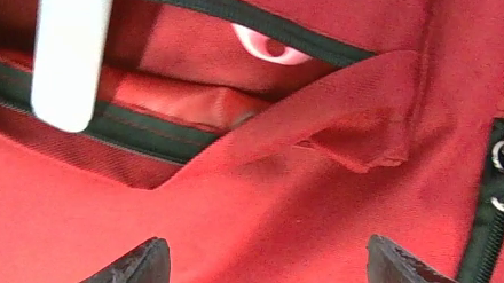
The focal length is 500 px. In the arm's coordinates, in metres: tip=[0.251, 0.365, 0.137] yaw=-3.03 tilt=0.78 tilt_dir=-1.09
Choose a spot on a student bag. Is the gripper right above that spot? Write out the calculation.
Student bag: pixel (260, 205)
Spot straight below the gripper: (308, 216)
Gap right in the image ~ -0.020 m
Gap up in the image ~ 0.003 m
Image right, in the arm's axes = (cos(yaw), sin(yaw)) = (cos(-3.03), sin(-3.03)) = (-0.994, -0.111)
Image up, in the arm's axes = (-sin(yaw), cos(yaw)) = (0.111, -0.994)
Move = gap right * image right + gap up * image up = -0.020 * (-0.994, -0.111) + 0.003 * (0.111, -0.994) = (0.020, -0.001) m
Goal = tip + move = (0.251, 0.365) + (0.020, -0.001) = (0.271, 0.364) m
Length of the move = sqrt(0.020**2 + (-0.001)**2) = 0.02002 m
Lined up (within 0.02 m)? 0.02002 >= 0.02, so no
